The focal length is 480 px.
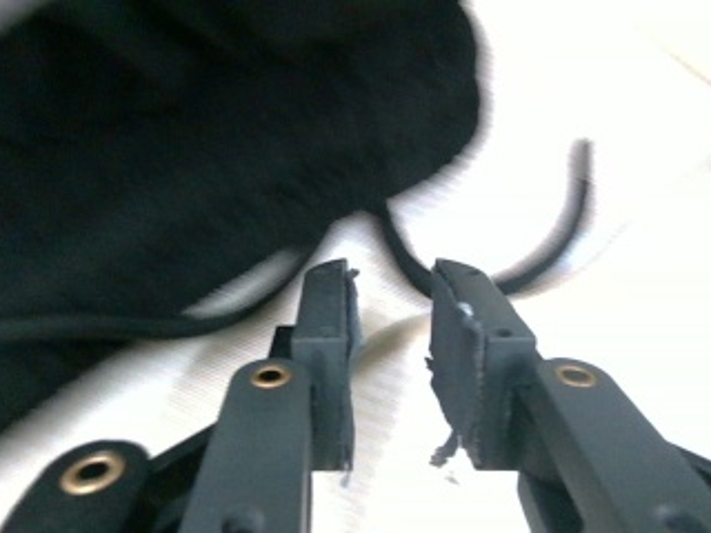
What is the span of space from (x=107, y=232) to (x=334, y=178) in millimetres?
71

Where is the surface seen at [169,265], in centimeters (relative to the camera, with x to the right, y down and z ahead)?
(-5.6, 0.0, 14.5)

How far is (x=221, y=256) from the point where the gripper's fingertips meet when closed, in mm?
62

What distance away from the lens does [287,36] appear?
0.167 metres

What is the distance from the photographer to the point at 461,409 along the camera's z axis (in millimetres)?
82

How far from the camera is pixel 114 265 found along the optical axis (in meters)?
0.141

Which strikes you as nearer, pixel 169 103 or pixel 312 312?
pixel 312 312

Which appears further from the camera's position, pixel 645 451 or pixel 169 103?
pixel 169 103

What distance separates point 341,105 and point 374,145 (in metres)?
0.017

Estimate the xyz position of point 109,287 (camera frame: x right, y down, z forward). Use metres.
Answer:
(-0.072, 0.006, 0.140)

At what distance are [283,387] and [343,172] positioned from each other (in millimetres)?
102

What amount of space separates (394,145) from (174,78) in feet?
0.260

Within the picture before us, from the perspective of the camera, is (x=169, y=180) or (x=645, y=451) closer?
(x=645, y=451)

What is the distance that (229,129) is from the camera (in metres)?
0.156

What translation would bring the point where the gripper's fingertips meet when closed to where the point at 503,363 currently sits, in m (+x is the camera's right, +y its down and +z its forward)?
(0.013, 0.007, -0.041)

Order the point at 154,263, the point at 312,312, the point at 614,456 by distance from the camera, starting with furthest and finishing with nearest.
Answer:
the point at 154,263, the point at 312,312, the point at 614,456

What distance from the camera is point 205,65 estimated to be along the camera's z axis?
169 mm

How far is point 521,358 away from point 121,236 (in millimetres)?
119

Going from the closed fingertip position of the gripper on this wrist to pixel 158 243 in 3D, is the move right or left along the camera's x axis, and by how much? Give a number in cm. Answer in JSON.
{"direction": "left", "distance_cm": 6.8}

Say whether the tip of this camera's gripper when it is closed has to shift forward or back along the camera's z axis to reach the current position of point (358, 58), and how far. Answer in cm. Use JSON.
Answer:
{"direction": "forward", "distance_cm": 5.4}

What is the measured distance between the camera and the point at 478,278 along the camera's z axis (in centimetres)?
9.4

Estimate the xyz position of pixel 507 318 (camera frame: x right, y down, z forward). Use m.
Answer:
(0.025, 0.008, 0.078)

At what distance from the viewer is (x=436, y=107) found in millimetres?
170

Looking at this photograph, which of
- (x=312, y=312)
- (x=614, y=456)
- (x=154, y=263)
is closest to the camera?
(x=614, y=456)

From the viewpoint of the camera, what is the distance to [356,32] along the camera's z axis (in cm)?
17.0

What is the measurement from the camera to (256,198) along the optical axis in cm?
15.1

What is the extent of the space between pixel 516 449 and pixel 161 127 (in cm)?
14.5
